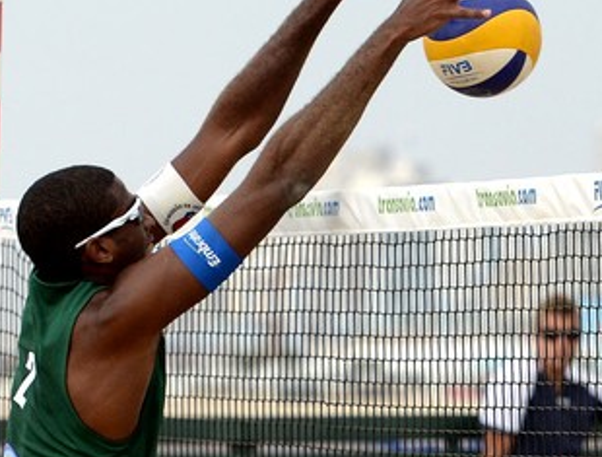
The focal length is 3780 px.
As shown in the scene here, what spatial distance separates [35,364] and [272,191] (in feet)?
2.91

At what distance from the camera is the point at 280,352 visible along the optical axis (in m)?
12.5

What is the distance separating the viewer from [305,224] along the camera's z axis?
11.6 meters

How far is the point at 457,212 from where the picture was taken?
10.9m

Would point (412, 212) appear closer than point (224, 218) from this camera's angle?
No

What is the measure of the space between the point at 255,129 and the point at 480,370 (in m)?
1.77

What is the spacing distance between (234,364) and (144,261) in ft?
13.0

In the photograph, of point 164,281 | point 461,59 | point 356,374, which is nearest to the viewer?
point 164,281

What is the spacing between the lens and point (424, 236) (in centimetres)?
1173

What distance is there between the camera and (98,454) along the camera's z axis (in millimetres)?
9074

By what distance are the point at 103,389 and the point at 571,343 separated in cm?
307

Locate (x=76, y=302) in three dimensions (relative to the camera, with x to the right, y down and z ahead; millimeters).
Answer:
(-542, 178, 9137)

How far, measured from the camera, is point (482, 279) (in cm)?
1154

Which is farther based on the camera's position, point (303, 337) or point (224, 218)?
point (303, 337)

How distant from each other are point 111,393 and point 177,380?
444 cm

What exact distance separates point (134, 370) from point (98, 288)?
316 mm

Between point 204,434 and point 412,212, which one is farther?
point 204,434

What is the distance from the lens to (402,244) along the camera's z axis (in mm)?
11874

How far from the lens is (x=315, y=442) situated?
45.1ft

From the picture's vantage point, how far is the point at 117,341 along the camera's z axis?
8876 millimetres

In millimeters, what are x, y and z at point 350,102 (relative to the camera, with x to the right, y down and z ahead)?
(116, -295, 8852)

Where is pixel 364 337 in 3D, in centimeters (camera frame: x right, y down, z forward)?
(20, 35, 1221)

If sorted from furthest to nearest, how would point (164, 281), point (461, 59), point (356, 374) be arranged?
point (356, 374) → point (461, 59) → point (164, 281)
